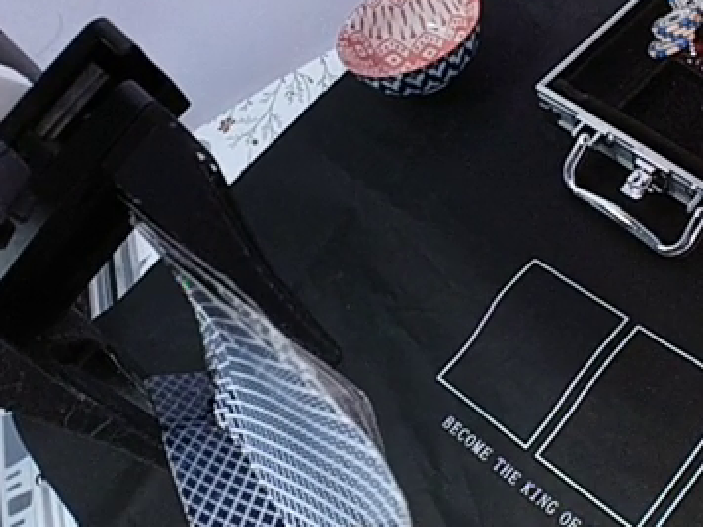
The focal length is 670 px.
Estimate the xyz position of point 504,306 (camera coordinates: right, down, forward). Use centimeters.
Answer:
(9.2, 2.7, 39.8)

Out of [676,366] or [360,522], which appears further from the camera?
[676,366]

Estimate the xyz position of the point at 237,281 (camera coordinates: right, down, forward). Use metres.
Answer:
(-0.026, 0.004, 0.151)

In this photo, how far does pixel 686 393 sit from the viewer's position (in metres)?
0.325

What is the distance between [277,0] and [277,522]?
580 mm

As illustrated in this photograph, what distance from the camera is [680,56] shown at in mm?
418

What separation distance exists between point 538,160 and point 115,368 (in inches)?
13.23

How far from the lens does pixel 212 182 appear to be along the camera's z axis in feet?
0.501

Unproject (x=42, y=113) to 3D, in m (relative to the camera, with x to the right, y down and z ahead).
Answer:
(-0.074, -0.035, 0.147)

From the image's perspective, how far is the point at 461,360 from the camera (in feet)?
1.284

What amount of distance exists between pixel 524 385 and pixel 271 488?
0.267 metres

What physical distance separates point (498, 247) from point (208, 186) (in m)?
0.297

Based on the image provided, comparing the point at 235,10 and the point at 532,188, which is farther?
the point at 235,10

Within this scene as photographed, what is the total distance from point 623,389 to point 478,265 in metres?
0.123

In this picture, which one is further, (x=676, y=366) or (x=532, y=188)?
(x=532, y=188)

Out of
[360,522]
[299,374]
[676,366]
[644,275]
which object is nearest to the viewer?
[360,522]

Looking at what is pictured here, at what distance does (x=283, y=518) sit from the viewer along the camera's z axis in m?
0.123

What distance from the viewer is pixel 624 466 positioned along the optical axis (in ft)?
1.051

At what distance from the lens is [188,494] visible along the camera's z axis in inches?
5.69

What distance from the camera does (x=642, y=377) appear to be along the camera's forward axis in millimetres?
341

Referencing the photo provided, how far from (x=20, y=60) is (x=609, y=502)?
32.3 centimetres

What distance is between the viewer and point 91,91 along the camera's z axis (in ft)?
0.495

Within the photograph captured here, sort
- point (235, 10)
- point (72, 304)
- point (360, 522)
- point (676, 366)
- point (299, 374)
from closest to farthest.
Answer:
1. point (360, 522)
2. point (299, 374)
3. point (72, 304)
4. point (676, 366)
5. point (235, 10)
